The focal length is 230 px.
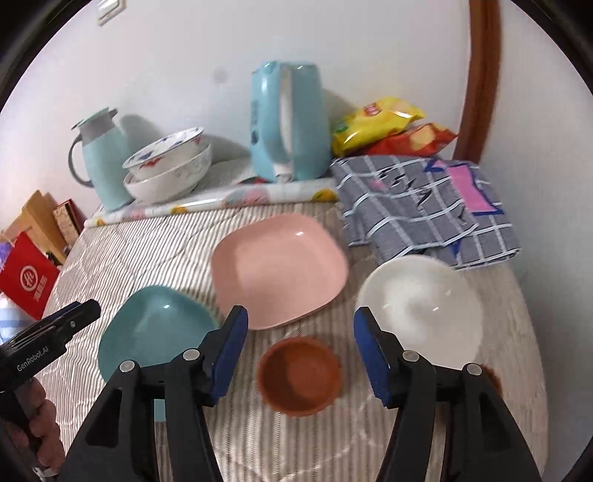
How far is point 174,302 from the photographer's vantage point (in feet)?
0.768

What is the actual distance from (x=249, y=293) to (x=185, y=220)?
0.195 metres

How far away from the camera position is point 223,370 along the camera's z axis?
0.073 meters

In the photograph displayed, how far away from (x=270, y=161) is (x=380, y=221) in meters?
0.202

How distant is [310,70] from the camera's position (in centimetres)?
26.0

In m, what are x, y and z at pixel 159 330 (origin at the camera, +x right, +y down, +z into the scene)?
(-0.168, 0.092, 0.223)

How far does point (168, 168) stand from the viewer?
0.324 metres

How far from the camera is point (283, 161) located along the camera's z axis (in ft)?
1.051

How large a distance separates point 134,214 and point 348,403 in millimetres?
466

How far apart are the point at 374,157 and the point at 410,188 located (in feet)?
0.229

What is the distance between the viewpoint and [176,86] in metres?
0.341

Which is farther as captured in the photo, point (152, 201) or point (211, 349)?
point (152, 201)

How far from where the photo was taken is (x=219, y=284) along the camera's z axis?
0.804ft

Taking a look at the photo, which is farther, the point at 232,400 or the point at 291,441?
the point at 232,400

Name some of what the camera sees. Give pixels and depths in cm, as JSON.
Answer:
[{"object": "small brown bowl", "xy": [300, 375], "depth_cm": 19.2}]

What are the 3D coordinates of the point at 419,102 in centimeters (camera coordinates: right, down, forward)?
(26.4, -33.6, 37.9)

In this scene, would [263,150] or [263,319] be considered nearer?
[263,319]

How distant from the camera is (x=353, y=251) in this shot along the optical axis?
11.29 inches
